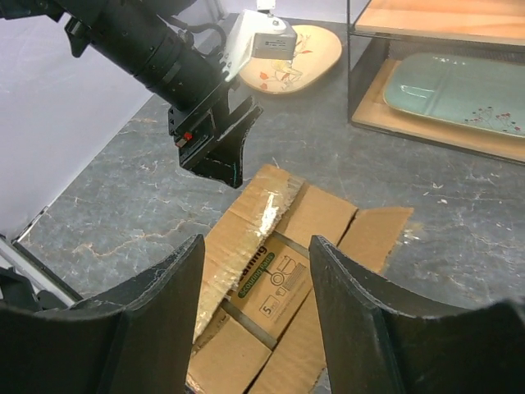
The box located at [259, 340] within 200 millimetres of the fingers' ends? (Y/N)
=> Y
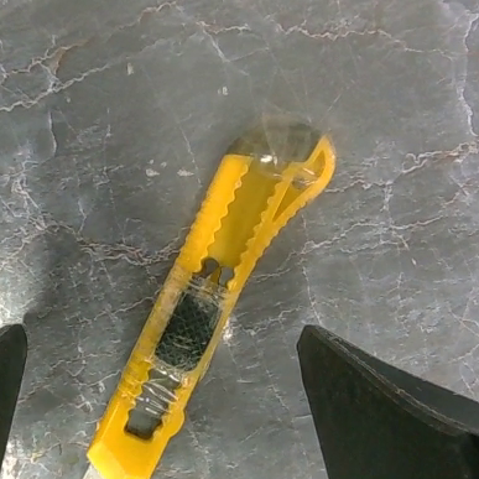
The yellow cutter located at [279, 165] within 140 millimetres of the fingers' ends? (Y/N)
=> Y
